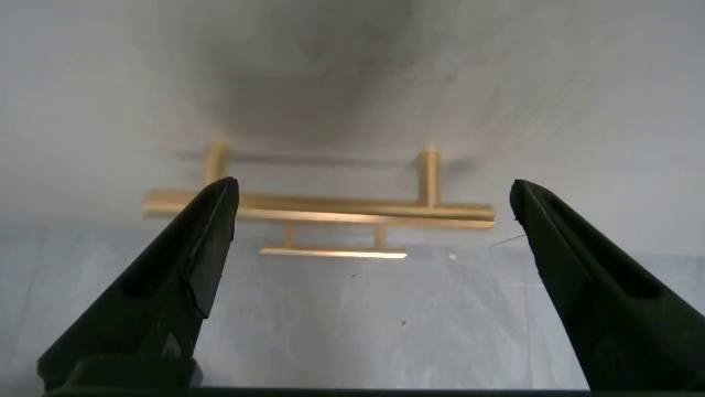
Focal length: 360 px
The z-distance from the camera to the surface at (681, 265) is 0.530 m.
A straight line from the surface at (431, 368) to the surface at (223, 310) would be 0.319 m long.
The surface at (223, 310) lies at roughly 0.533 m from the camera.
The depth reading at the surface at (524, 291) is 0.527 m.
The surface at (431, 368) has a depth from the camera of 0.525 m.
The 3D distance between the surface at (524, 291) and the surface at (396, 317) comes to 0.193 m.
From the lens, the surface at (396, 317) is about 0.529 m away.
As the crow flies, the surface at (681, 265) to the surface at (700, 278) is 0.029 m.
